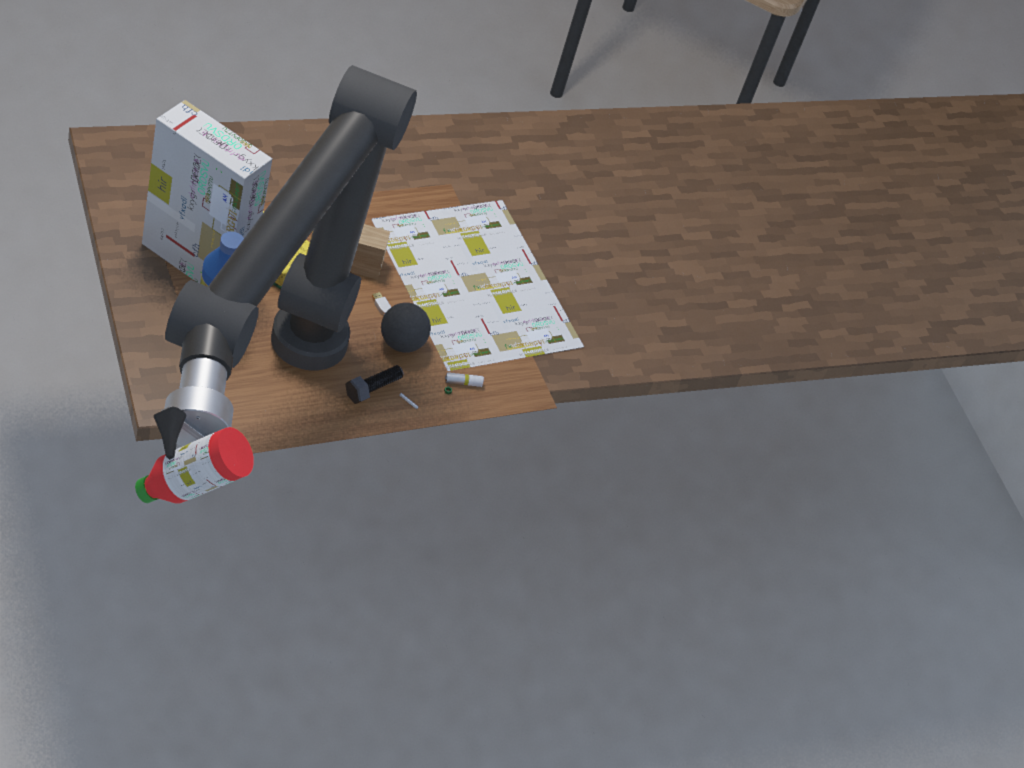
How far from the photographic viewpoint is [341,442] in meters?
3.503

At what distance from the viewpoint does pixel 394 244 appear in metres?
2.869

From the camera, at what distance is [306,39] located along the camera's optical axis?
419.6cm

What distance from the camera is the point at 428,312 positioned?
2.796m

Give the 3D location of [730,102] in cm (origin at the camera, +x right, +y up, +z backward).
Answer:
(47.5, 61.2, -436.8)

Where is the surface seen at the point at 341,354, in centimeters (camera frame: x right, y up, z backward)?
(-22.8, 3.9, -268.4)

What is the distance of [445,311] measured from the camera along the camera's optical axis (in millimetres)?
2804

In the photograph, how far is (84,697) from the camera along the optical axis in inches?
120.59

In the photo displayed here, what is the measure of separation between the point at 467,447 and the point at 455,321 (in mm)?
788

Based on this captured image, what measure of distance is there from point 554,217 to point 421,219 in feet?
0.676

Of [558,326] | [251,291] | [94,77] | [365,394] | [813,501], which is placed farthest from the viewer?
[94,77]

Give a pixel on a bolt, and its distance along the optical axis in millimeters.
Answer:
(371, 383), 2655 millimeters

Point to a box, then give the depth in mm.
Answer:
[200, 187], 2619 mm

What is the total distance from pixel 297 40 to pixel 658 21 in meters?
0.843

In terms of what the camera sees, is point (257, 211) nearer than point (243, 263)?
No

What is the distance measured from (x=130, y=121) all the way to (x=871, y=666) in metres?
1.753

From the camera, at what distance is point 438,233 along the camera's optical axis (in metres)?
2.904

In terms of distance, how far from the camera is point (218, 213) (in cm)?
262.7
